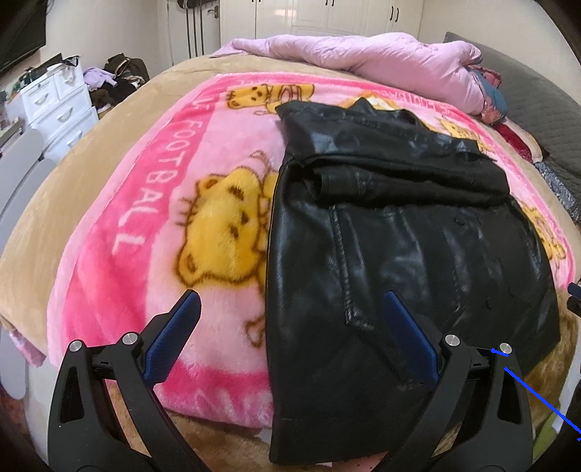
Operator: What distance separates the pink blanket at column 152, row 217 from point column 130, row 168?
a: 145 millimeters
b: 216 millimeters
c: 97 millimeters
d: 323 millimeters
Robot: a
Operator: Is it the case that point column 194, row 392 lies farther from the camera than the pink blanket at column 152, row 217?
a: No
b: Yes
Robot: a
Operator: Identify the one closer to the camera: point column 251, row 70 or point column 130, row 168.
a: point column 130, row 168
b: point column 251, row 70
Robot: a
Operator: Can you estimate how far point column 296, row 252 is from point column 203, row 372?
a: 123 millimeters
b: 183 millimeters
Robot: a
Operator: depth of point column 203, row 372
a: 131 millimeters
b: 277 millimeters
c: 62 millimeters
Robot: a
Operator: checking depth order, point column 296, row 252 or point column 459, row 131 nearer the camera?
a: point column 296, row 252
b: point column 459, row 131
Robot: a
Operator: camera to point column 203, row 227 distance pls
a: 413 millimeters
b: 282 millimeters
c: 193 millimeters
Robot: c
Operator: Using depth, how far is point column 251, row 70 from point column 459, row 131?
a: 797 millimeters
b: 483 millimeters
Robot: a
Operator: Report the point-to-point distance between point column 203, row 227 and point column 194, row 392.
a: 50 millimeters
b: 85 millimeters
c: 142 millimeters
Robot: c
